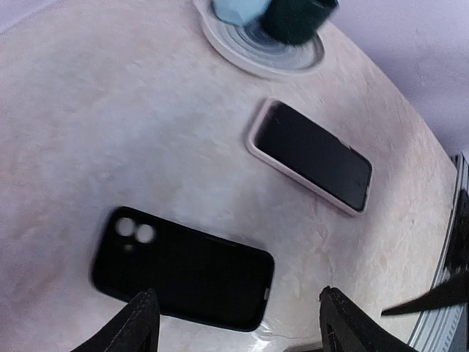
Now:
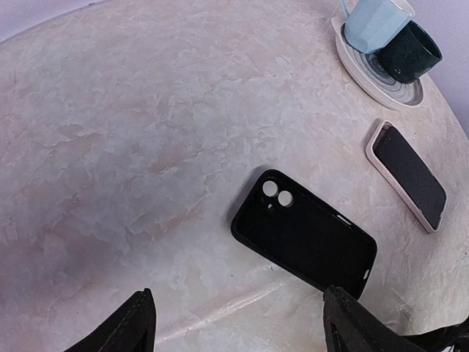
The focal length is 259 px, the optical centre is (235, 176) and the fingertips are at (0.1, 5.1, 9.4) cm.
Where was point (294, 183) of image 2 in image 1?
[149, 216]
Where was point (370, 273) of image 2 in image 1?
[271, 290]
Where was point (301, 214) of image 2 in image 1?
[165, 247]
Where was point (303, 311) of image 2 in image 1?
[196, 347]
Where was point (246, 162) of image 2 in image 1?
[97, 203]
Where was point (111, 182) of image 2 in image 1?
out of view
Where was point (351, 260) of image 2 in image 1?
[242, 283]
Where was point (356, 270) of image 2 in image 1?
[252, 292]
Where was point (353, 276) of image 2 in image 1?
[250, 299]
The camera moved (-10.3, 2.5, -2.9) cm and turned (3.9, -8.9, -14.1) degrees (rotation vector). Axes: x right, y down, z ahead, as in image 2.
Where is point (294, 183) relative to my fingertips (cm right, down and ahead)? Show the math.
Same point in image 1: (149, 216)
Lens distortion: small
Without the rotation = (149, 216) rotated by (-3.9, 8.9, 14.1) degrees = (182, 215)
Disparity in x = 182 - 294 = -112 px
Pixels from centre = 182 - 235 = -53 px
Depth = (focal length * move right - pixels from centre * move ahead) / disparity = (259 * (-10.3) - (-53) * (-2.9)) / (-112) = (-2667.7 - 153.7) / (-112) = -2821.4 / (-112) = 25.2 cm
Right of the camera: about 5.9 cm
Down from the camera: about 0.7 cm
From the fingertips = (right, down, depth) - fingertips = (5.9, 0.7, 25.2) - (0.1, 5.1, 9.4) = (5.8, -4.4, 15.8) cm
Between the fingers? no
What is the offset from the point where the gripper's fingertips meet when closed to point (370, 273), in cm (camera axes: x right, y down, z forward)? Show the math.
Same point in image 1: (271, 290)
Lens distortion: too large to triangulate
Depth: about 23.2 cm
Right of the camera: about 14.1 cm
Down from the camera: about 10.1 cm
From the fingertips = (right, down, depth) - fingertips = (14.1, 10.1, 23.2) - (0.1, 5.1, 9.4) = (14.0, 5.0, 13.8) cm
Between the fingers? no
